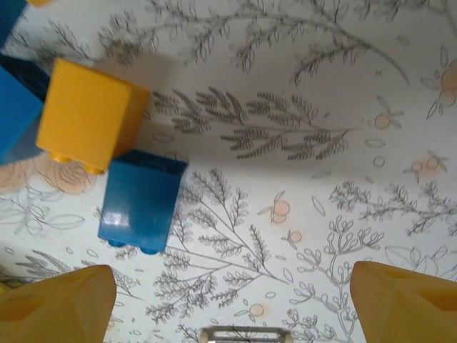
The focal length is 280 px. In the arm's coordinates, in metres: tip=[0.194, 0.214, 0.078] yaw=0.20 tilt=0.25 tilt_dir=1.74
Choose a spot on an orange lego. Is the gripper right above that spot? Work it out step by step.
Orange lego: pixel (94, 110)
Spot straight below the gripper: (231, 211)
Offset right in the image ≈ -0.056 m
Offset up in the image ≈ 0.056 m
Image right, in the arm's axes = (cos(yaw), sin(yaw)) = (cos(0.20), sin(0.20)) = (0.980, 0.199)
Image up, in the arm's axes = (-sin(yaw), cos(yaw)) = (-0.199, 0.980)
Move = offset right · image right + offset up · image up = -0.056 · (0.980, 0.199) + 0.056 · (-0.199, 0.980) = (-0.066, 0.044) m
Goal = tip + move = (0.194, 0.214) + (-0.066, 0.044) = (0.128, 0.258) m
Distance to move = √((-0.066)² + 0.044²) = 0.079 m
Lined up (within 0.02 m)? 0.079 ≥ 0.02, so no
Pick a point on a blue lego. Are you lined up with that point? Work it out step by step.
Blue lego: pixel (143, 179)
Spot straight below the gripper: (231, 211)
Offset right in the image ≈ -0.038 m
Offset up in the image ≈ 0.027 m
Image right, in the arm's axes = (cos(yaw), sin(yaw)) = (cos(0.20), sin(0.20)) = (0.980, 0.199)
Image up, in the arm's axes = (-sin(yaw), cos(yaw)) = (-0.199, 0.980)
Move = offset right · image right + offset up · image up = -0.038 · (0.980, 0.199) + 0.027 · (-0.199, 0.980) = (-0.043, 0.019) m
Goal = tip + move = (0.194, 0.214) + (-0.043, 0.019) = (0.151, 0.233) m
Distance to move = √((-0.043)² + 0.019²) = 0.047 m
Lined up (within 0.02 m)? 0.047 ≥ 0.02, so no
